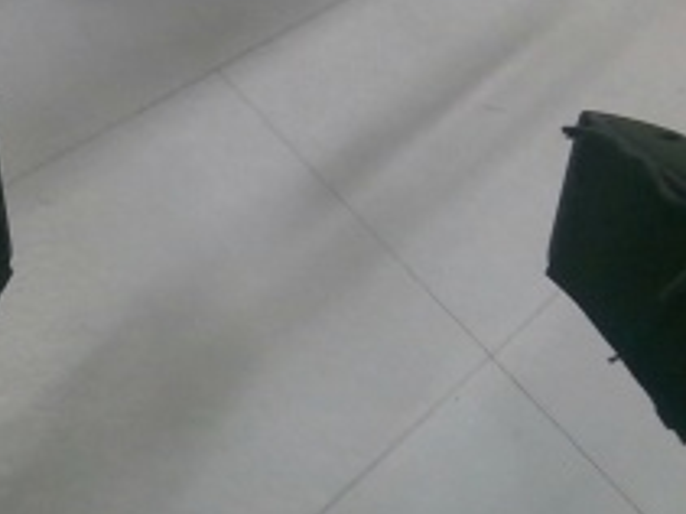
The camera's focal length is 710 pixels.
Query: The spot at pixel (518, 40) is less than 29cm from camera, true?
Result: Yes.
